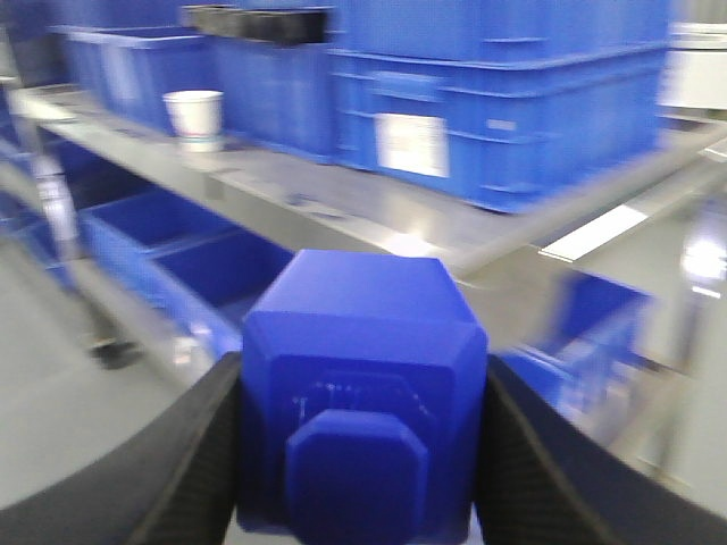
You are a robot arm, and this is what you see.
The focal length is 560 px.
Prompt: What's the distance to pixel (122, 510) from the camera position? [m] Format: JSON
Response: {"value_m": 0.064}

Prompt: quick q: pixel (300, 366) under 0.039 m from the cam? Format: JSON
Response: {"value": false}

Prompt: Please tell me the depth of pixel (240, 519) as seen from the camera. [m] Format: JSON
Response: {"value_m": 0.101}

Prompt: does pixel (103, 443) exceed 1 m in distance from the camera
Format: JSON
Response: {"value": true}

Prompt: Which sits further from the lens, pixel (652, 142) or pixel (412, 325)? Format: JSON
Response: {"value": "pixel (652, 142)"}

